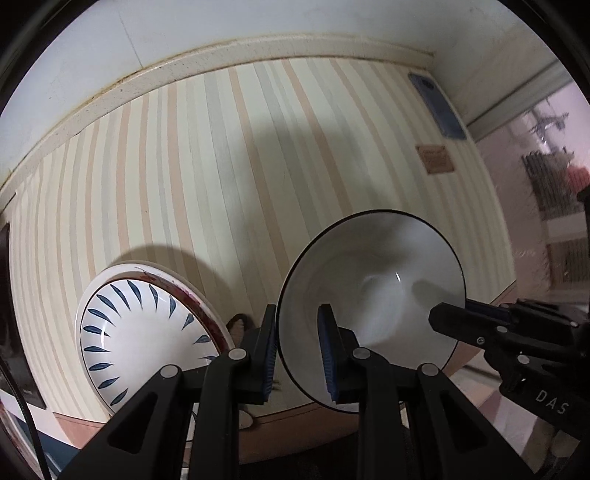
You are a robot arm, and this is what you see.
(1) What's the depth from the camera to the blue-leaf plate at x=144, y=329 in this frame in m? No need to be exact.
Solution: ~0.19 metres
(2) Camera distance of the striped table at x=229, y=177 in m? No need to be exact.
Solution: ~0.22 metres
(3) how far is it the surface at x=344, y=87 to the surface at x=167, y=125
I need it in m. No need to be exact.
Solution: ~0.25 metres
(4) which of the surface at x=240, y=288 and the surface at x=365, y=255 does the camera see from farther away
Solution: The surface at x=240, y=288
